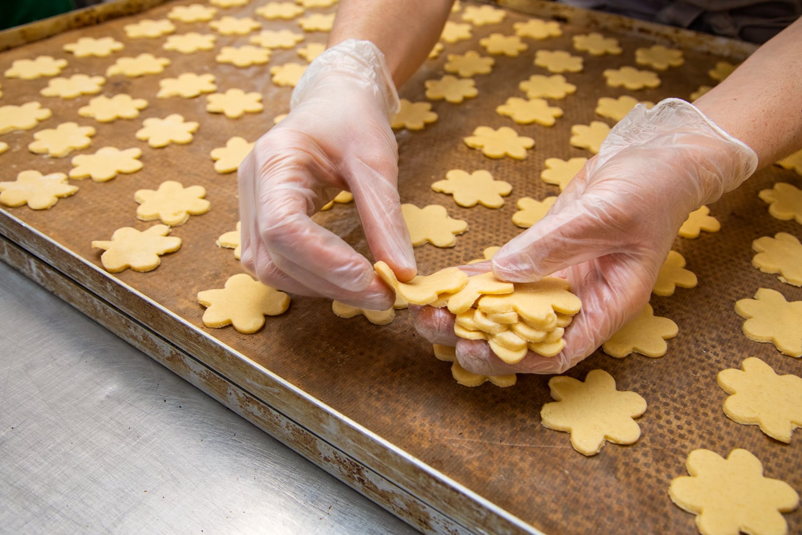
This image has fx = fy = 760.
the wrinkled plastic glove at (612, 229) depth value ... 37.3 cm
